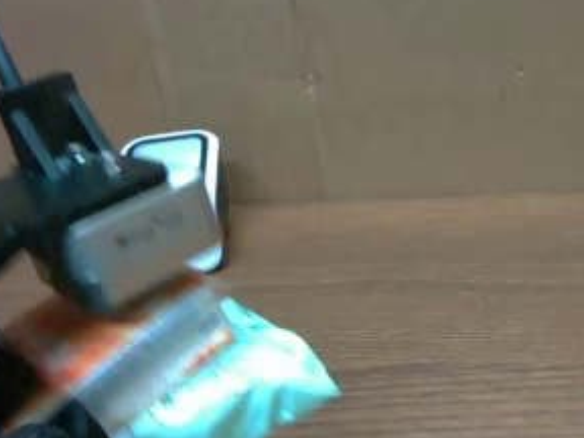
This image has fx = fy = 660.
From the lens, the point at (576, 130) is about 0.56 m away.
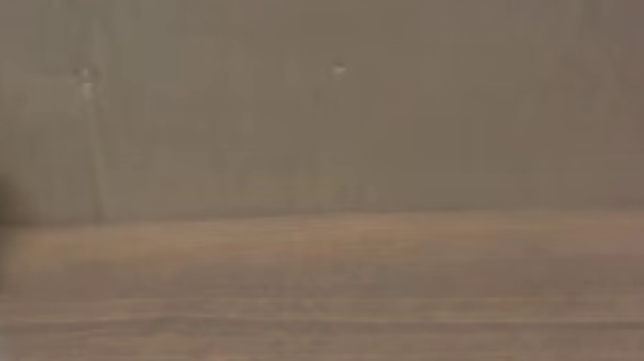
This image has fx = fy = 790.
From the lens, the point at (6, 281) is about 0.54 m away.
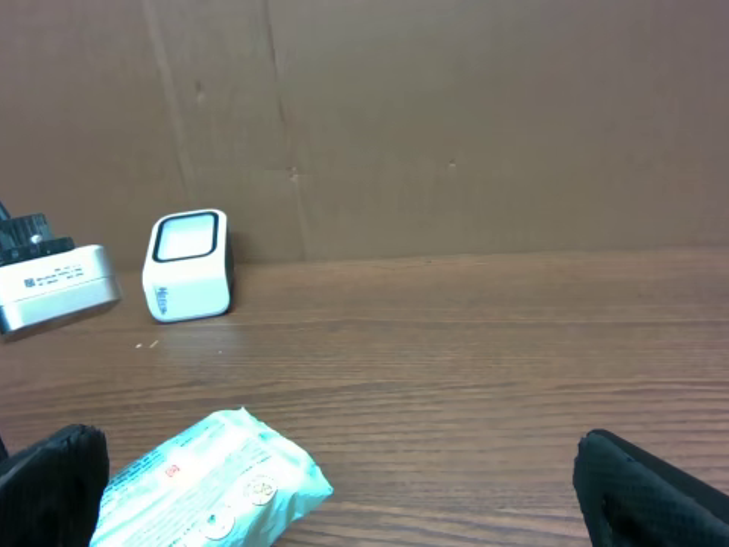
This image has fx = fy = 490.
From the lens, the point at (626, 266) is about 0.56 m away.
